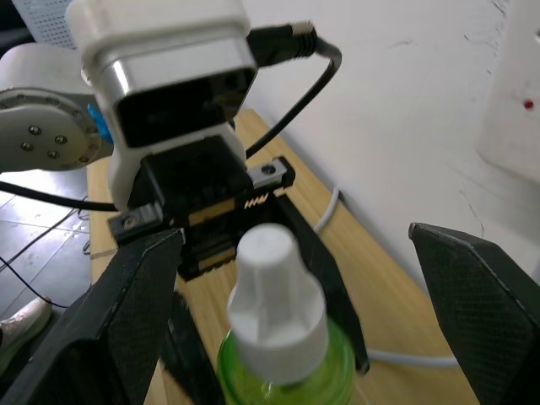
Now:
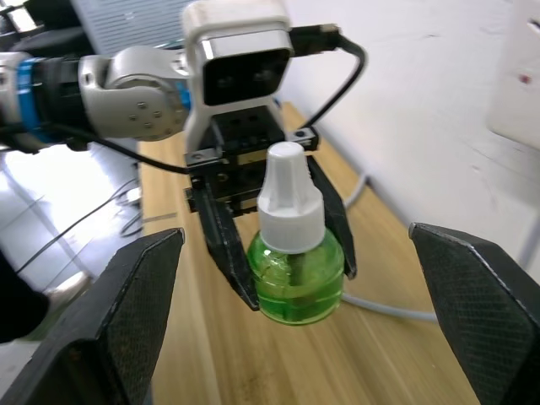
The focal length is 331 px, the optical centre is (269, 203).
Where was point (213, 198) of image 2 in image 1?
hidden
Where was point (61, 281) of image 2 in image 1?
[17, 309]
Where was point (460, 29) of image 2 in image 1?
[437, 34]
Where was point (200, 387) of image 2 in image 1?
out of view
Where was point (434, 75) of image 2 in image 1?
[409, 86]
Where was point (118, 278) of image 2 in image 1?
on the gripper
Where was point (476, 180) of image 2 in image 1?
[461, 205]
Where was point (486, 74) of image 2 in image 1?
[470, 88]
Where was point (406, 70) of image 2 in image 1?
[376, 79]
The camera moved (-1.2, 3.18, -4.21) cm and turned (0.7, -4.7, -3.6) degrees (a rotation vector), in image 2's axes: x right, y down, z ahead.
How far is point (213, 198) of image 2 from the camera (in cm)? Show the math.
Same point in image 1: hidden, so can't triangulate
Depth ≈ 17.9 cm
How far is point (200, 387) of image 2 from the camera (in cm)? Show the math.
Same point in image 1: out of view, so can't triangulate
Depth ≈ 27.4 cm
